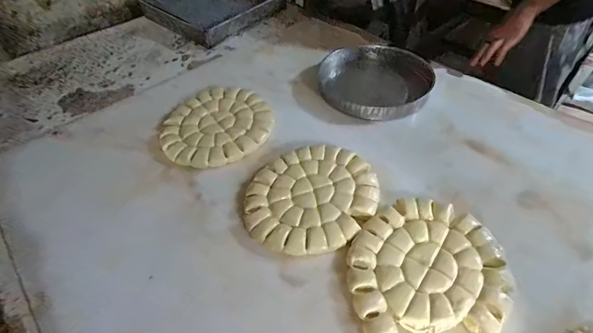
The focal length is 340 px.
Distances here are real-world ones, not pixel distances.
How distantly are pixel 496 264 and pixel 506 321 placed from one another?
90 millimetres

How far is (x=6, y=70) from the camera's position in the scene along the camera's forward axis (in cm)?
110.4

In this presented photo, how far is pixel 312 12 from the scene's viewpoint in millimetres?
1328

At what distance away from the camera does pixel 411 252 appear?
59.1 centimetres

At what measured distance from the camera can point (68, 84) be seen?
1.095m

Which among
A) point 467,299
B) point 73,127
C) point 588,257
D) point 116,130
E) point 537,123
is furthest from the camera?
point 116,130

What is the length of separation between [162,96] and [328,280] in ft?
2.856

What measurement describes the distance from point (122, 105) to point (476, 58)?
3.462ft

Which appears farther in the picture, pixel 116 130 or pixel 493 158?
pixel 116 130

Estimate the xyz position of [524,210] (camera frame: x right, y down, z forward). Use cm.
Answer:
(46.0, 8.9, 67.6)

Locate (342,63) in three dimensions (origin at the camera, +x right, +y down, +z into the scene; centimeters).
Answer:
(13.8, -31.2, 101.6)

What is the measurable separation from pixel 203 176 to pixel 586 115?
7.613 ft

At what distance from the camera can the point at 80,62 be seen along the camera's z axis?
3.815 ft

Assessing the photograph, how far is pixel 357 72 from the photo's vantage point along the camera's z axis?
103.3 cm

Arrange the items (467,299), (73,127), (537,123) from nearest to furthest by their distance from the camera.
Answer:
1. (467,299)
2. (537,123)
3. (73,127)

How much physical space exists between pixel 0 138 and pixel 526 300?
1.245 meters

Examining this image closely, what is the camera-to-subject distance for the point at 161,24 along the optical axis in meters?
1.236

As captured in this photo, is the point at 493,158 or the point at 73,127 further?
the point at 73,127

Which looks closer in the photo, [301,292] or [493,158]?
[301,292]

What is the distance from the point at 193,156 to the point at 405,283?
0.513m

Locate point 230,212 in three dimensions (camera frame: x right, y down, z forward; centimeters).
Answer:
(-13.5, 9.3, 68.1)

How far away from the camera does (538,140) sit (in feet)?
2.677

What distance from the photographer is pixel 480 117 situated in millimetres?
850
